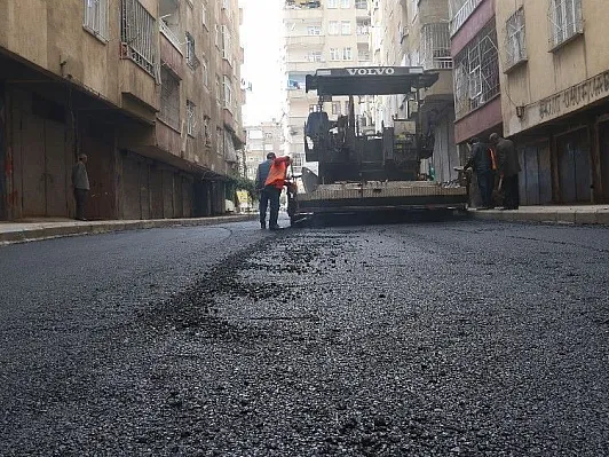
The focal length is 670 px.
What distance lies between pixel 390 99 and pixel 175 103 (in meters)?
11.4

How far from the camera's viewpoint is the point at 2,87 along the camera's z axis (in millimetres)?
13280

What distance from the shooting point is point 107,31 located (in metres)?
15.5

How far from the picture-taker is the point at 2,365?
2284 mm

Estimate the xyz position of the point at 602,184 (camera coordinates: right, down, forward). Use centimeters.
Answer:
(677, -99, 1497)

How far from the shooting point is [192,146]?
25.9m

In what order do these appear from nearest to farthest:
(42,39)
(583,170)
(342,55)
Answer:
1. (42,39)
2. (583,170)
3. (342,55)

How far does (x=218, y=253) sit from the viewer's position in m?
6.15

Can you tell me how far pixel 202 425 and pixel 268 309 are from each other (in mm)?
1507

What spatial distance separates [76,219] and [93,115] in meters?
3.73

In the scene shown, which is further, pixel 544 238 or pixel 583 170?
pixel 583 170

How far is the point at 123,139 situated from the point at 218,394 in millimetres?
18899

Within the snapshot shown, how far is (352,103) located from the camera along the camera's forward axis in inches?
515

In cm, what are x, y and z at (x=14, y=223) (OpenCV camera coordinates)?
(-497, -8, 1187)

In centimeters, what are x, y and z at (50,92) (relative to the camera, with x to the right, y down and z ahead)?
(-536, -289, 1460)

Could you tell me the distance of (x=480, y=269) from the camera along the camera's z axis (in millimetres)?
4316

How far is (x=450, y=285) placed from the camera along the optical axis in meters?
3.67

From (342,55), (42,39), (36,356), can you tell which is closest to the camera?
(36,356)

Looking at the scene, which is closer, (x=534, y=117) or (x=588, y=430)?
(x=588, y=430)

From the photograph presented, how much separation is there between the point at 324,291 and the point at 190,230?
27.9 ft

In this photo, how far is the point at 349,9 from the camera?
7845 cm

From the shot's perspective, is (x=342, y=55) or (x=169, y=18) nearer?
(x=169, y=18)

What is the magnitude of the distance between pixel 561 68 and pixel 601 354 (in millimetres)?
13745
